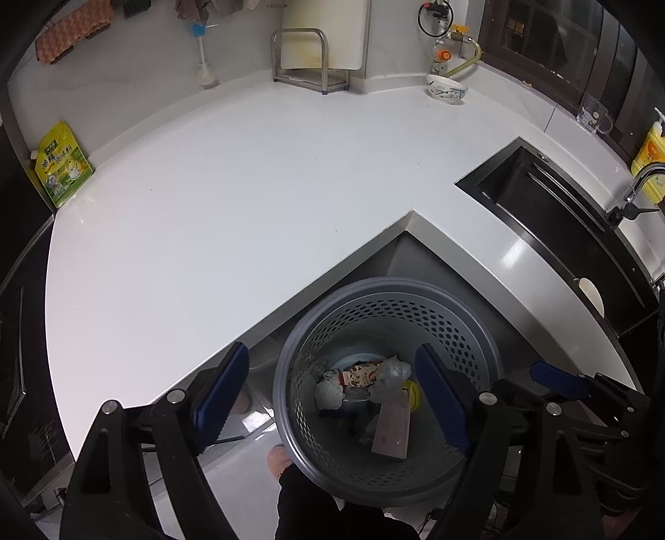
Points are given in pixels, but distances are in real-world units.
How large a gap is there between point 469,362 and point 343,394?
0.772 ft

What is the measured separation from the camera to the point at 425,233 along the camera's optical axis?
27.7cm

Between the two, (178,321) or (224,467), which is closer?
(178,321)

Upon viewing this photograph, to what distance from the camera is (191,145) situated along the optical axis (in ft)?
1.153

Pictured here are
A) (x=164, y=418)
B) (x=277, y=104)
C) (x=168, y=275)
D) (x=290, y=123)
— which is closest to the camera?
(x=164, y=418)

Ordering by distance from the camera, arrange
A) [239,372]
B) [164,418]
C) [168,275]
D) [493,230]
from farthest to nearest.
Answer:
[493,230], [168,275], [239,372], [164,418]

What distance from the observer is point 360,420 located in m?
0.416

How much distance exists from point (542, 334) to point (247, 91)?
771 mm

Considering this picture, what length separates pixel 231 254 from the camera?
232 millimetres

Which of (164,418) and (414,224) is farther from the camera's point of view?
(414,224)

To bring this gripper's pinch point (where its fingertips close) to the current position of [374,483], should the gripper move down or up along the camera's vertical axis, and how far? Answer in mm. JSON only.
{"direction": "down", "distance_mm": 189}

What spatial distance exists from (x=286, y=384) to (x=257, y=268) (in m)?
0.116

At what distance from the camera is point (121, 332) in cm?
18.3

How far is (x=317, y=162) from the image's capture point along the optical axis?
1.017ft

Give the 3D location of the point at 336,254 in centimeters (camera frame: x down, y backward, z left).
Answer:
(-2.2, -23.4, -0.4)

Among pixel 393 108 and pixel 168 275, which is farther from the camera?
pixel 393 108

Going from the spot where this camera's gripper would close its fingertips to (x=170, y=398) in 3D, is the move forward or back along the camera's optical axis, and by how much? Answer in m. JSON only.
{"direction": "back", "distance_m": 0.065}

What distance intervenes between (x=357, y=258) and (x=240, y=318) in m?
0.125

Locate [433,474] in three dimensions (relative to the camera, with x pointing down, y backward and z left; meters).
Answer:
(0.218, -0.203, -0.112)

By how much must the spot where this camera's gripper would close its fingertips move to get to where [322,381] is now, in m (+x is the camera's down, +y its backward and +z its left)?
(0.152, -0.308, 0.018)

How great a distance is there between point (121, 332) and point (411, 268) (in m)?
0.379

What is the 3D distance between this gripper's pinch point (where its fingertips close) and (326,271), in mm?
103

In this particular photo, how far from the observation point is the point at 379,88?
0.489m

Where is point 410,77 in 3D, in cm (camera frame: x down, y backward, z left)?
(-55.9, -51.8, -21.5)

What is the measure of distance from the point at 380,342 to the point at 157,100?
0.729 meters

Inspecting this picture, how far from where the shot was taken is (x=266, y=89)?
50.1 centimetres

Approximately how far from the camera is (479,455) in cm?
4.7
